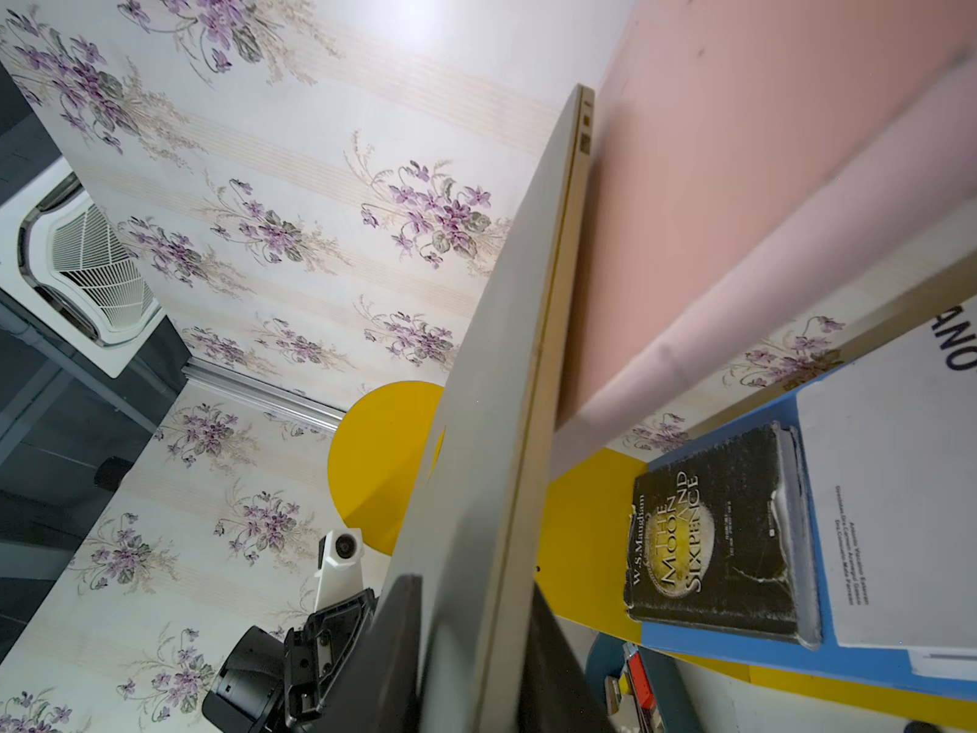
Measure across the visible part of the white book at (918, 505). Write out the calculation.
Real span ~ 15.7 cm
Edges: (918, 327), (918, 647)
Span in pixels = 647 - 327 = 320 px
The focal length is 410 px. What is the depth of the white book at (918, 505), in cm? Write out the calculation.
Depth = focal length * real span / span in pixels = 410 * 15.7 / 320 = 20.1 cm
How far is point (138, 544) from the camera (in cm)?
71.0
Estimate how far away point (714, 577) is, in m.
0.36
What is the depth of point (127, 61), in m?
0.36
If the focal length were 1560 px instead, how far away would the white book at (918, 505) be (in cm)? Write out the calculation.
Depth = focal length * real span / span in pixels = 1560 * 15.7 / 320 = 76.5 cm
